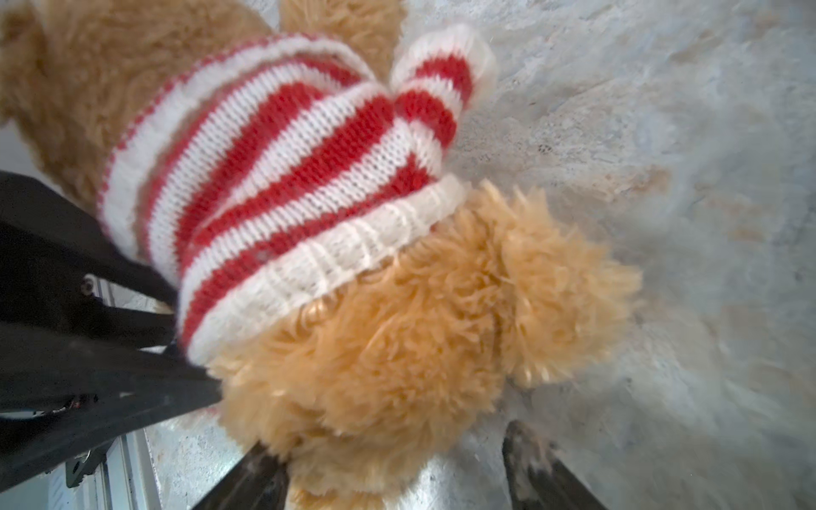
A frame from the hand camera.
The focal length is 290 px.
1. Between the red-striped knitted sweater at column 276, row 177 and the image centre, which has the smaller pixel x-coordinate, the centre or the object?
the object
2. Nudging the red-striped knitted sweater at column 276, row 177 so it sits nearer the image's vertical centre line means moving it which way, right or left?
right
